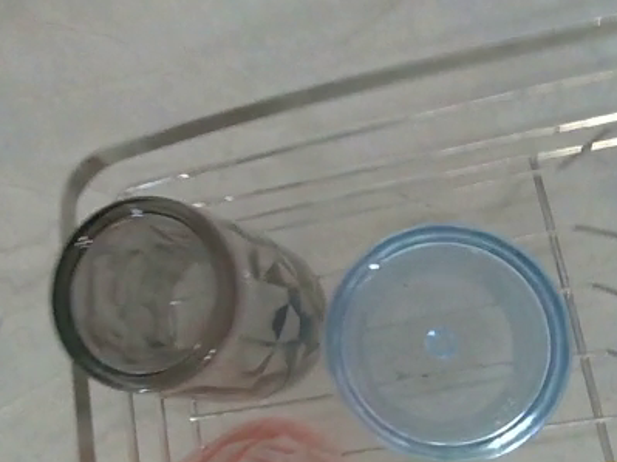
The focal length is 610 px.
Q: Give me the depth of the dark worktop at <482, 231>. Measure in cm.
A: No dark worktop in view
Q: The smoky grey cup at <163, 292> closer than 40 cm to the lens? True or false?
A: True
Q: What's the distance from my viewpoint to the spot at pixel <444, 311>? Measure in cm.
A: About 16.5 cm
Q: depth from camera for the light blue cup at <447, 340>
Measure in cm.
A: About 16.4 cm
